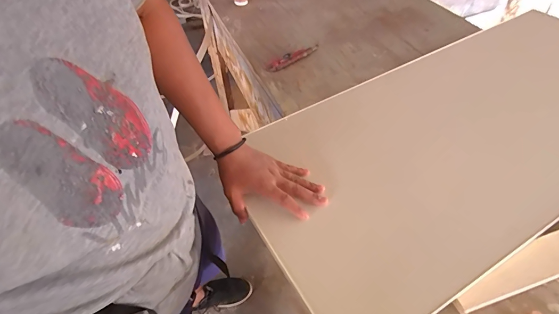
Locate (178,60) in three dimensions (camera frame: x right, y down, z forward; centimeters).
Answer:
(-13.7, -13.1, 45.5)

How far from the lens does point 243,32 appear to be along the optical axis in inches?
37.18

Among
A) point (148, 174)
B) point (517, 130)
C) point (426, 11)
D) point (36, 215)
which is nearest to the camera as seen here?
point (36, 215)

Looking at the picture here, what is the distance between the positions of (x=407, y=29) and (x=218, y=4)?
0.60 m

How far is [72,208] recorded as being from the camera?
25.2 cm

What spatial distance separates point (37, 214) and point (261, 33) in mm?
811

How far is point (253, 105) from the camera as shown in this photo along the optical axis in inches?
37.13

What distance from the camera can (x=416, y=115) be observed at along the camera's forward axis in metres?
0.84

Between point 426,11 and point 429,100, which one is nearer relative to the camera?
point 429,100

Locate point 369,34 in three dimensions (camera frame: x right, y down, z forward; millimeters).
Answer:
(244, -331, 905)

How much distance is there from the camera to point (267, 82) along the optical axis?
2.527 ft

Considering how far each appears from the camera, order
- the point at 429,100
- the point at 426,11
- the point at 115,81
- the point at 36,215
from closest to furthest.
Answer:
the point at 36,215, the point at 115,81, the point at 429,100, the point at 426,11

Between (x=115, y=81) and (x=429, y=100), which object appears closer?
(x=115, y=81)

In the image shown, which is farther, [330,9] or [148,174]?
[330,9]

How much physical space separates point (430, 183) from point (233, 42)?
0.63 m

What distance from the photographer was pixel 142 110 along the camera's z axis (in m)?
0.29

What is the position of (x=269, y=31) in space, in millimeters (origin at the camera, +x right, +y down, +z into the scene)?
(-28, -352, 939)

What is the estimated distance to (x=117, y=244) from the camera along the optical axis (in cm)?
30.8

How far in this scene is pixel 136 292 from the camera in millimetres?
371

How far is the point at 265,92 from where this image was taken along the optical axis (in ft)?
2.55

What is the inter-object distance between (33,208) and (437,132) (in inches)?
32.52

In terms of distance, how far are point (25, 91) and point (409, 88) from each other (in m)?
0.83

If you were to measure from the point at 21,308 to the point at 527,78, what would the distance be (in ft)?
3.15
